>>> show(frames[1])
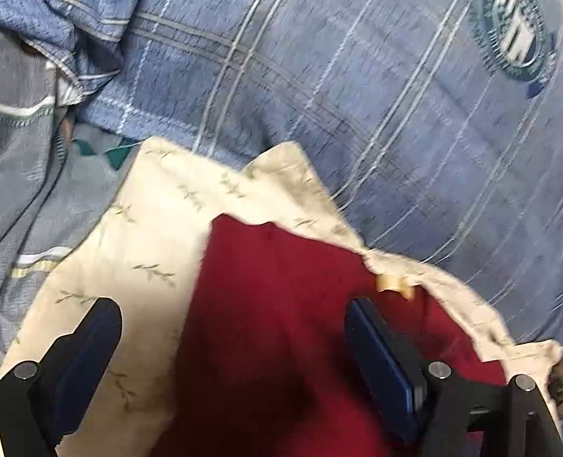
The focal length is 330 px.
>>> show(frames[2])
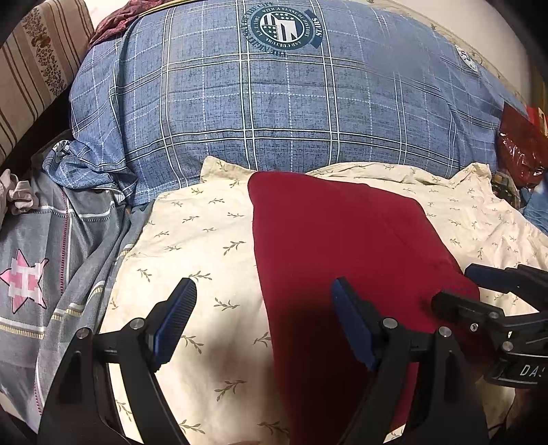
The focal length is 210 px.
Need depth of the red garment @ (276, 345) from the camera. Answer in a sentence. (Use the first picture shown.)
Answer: The z-distance from the camera to the red garment @ (276, 345) is 166mm.
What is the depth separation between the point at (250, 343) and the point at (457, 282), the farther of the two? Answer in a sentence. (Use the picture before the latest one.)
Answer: Measured from the camera, the point at (457, 282) sits behind the point at (250, 343) by 218mm.
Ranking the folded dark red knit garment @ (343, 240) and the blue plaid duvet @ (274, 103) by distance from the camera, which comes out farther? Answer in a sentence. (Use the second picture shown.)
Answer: Of the folded dark red knit garment @ (343, 240) and the blue plaid duvet @ (274, 103), the camera is farther from the blue plaid duvet.
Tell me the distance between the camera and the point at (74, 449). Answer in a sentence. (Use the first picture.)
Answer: The photo places the point at (74, 449) at a depth of 106mm.
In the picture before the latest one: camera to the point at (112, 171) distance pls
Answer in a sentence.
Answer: Measured from the camera, the point at (112, 171) is 208mm away.
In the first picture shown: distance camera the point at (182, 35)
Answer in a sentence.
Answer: Relative to the camera, the point at (182, 35) sits at a depth of 234mm.
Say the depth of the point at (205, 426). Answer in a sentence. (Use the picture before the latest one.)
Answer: The camera depth at the point at (205, 426) is 134mm.
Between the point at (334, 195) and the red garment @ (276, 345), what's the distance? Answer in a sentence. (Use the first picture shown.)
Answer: The 3D distance between the point at (334, 195) and the red garment @ (276, 345) comes to 182mm.
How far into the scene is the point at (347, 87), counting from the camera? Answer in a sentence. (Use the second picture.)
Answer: Along the camera's viewing axis, the point at (347, 87) is 311mm out.
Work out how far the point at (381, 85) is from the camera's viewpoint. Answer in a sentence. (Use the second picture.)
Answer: The point at (381, 85) has a depth from the camera of 304mm.
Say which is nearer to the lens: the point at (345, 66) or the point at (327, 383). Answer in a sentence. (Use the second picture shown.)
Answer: In the depth comparison of the point at (345, 66) and the point at (327, 383), the closer one is the point at (327, 383).
